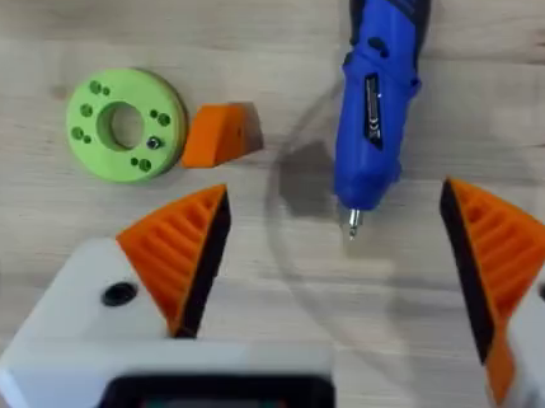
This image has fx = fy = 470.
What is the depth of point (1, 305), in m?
0.400
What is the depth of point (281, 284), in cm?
38.2
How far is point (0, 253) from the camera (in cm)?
39.4
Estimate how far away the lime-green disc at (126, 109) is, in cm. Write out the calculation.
Actual span ≈ 8.6 cm
Endpoints: (126, 69), (126, 182)
Apparent span = 182 − 69 = 113 px
Depth = focal length × actual span / apparent span = 470 × 8.6 / 113 = 35.8 cm
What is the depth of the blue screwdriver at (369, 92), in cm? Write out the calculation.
Actual span ≈ 4.8 cm
Endpoints: (346, 90), (413, 96)
Apparent span = √((413 − 346)² + (96 − 90)²) = 67 px
Depth = focal length × actual span / apparent span = 470 × 4.8 / 67 = 33.7 cm
